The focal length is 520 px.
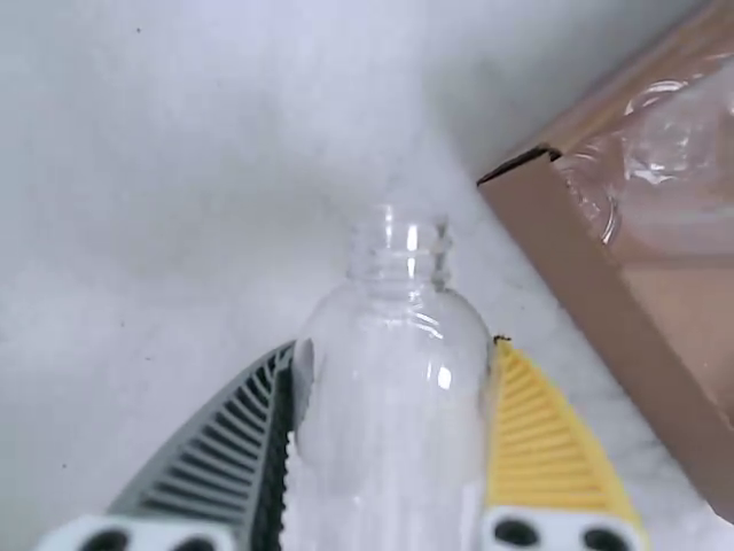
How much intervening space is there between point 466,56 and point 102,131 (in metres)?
0.121

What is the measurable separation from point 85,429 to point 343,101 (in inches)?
5.17

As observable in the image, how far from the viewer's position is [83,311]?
16.0 cm

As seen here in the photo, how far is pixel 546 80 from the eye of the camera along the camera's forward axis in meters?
0.182

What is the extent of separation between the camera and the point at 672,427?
16.3cm

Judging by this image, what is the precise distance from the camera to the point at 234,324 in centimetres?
16.5

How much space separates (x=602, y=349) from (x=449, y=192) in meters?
0.072

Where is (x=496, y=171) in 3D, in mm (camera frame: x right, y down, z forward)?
(38, -31, 153)

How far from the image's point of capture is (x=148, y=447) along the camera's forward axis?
0.161 m

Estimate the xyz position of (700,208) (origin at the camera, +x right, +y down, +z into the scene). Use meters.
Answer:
(0.118, -0.024, 0.184)

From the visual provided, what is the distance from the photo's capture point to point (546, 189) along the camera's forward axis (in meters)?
0.131

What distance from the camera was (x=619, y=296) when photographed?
0.133m

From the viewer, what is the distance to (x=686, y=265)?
0.183 m

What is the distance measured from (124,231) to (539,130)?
0.142m

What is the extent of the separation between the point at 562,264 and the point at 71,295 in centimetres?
14.8

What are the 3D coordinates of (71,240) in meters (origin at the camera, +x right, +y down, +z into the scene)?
(-0.091, -0.011, 0.160)

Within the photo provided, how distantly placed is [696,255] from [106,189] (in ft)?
0.656

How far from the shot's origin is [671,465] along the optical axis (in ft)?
0.597
